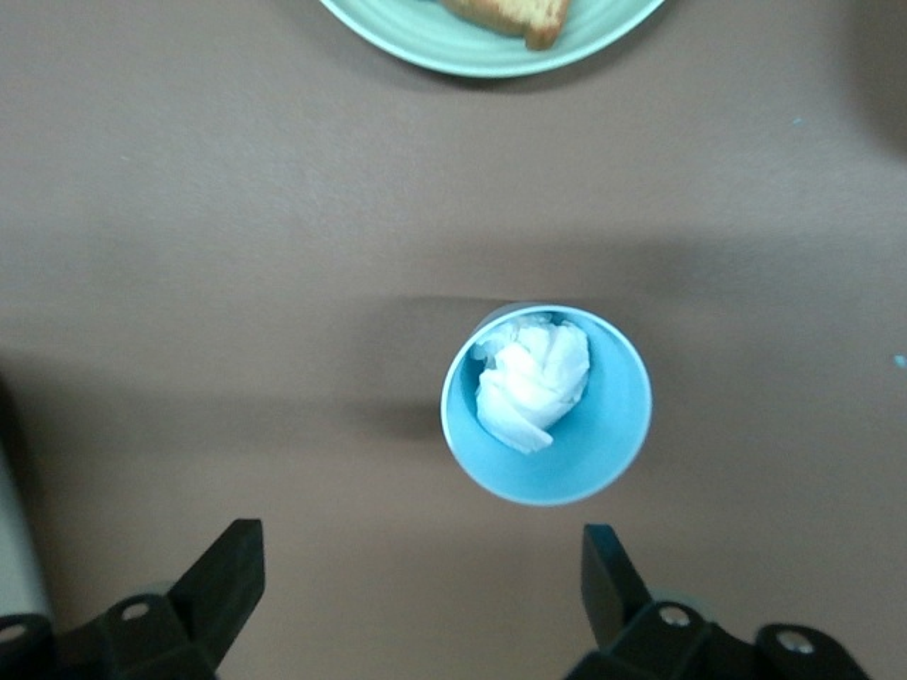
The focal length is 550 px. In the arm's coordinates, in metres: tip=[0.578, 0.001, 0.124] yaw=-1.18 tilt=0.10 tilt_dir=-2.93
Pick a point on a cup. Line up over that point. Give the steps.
Cup: pixel (600, 438)
Going straight down, the gripper lands at: (442, 420)
Error right in the image ≈ 0.069 m
Error up in the image ≈ 0.010 m (measured in the arm's xy plane; from this camera angle, the point appears below the landing spot)
Image right, in the arm's axes = (cos(yaw), sin(yaw)) = (cos(-1.18), sin(-1.18)) = (0.381, -0.925)
Image up, in the arm's axes = (-sin(yaw), cos(yaw)) = (0.925, 0.381)
Move = error right * image right + error up * image up = 0.069 * (0.381, -0.925) + 0.010 * (0.925, 0.381) = (0.036, -0.060) m
New position = tip + move = (0.578, 0.001) + (0.036, -0.060) = (0.614, -0.059) m
Length of the move = sqrt(0.036^2 + (-0.060)^2) = 0.070 m
Lined up already (within 0.02 m)? 0.070 >= 0.02, so no
